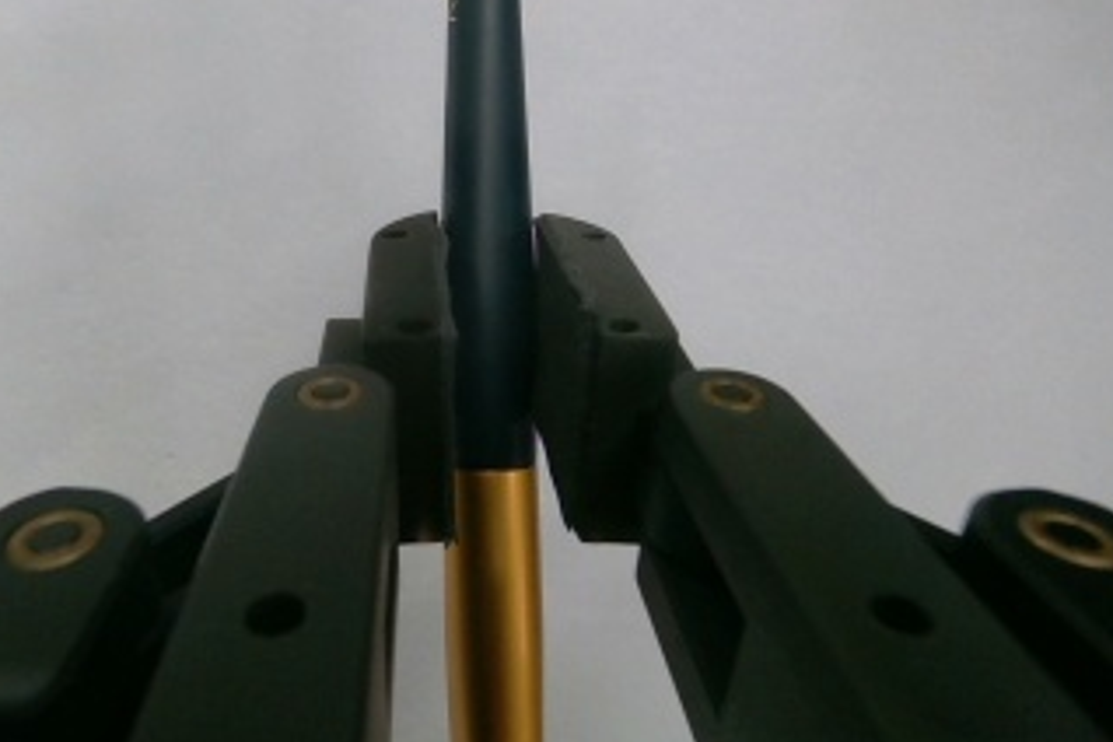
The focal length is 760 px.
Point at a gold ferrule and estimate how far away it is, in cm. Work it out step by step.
Pixel: (491, 565)
Opposite edges: (451, 623), (542, 620)
Apparent size = √((542 − 451)² + (623 − 620)²) = 91 px
True size ≈ 1.2 cm
Depth = focal length × true size / apparent size = 760 × 1.2 / 91 = 10.0 cm
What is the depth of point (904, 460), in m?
0.209
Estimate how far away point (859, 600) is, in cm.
5.4
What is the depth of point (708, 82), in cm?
22.5
